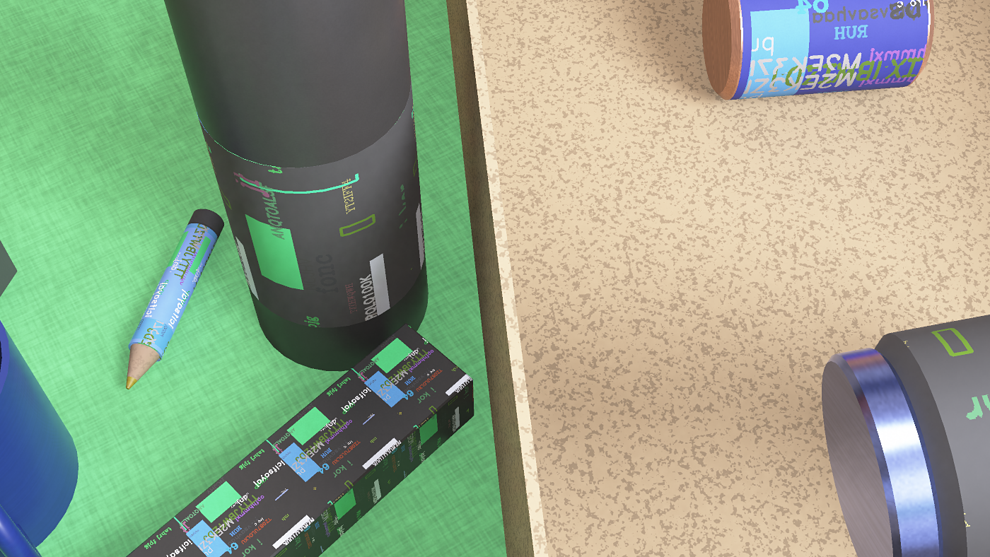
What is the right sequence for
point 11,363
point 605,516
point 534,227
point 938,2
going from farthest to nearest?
point 938,2
point 534,227
point 605,516
point 11,363

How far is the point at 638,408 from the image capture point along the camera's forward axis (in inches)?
23.03

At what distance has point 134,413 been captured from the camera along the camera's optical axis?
58.7cm

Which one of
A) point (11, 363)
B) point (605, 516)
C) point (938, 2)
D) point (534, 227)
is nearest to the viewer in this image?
point (11, 363)

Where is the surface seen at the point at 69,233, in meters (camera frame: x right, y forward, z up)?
(-0.226, 0.649, 0.024)

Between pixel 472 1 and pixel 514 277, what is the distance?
0.557 feet

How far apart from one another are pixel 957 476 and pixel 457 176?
37.2cm

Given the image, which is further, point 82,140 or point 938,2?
point 938,2

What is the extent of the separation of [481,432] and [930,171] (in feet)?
0.96

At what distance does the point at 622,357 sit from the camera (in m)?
0.60

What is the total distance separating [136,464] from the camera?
57.2 centimetres

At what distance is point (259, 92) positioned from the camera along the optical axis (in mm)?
440

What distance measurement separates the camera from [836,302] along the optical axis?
62.0 centimetres

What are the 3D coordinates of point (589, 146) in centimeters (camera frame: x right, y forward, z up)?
(5.3, 68.0, 7.3)

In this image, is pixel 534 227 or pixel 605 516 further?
pixel 534 227

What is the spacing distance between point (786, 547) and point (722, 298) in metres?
0.14

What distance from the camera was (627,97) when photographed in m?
0.70

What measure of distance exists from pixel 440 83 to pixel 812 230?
228 mm

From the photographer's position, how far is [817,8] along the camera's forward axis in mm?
644

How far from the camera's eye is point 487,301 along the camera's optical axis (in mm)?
532

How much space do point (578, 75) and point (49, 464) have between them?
1.186ft

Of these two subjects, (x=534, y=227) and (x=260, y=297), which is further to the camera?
(x=534, y=227)

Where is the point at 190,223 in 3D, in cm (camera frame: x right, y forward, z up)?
(-15.8, 63.4, 2.9)
